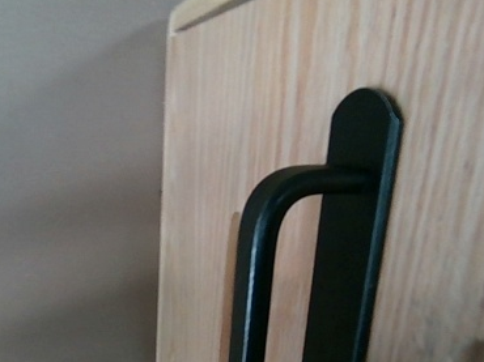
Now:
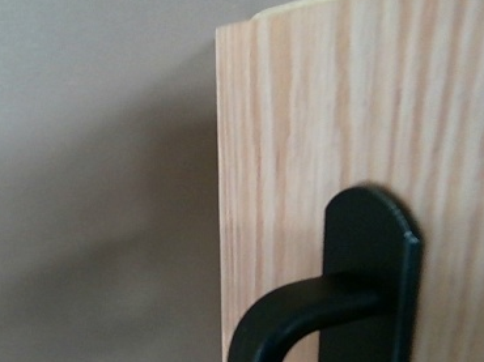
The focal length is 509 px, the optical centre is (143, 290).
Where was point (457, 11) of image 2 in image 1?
out of view
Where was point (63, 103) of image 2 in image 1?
out of view
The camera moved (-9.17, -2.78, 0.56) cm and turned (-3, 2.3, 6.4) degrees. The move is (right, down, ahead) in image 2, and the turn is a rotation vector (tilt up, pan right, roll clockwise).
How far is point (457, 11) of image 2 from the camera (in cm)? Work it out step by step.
Same point in image 1: out of view, so can't triangulate
Estimated depth ≈ 9.8 cm
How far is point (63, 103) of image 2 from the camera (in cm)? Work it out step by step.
Same point in image 1: out of view, so can't triangulate
Estimated depth ≈ 31.3 cm
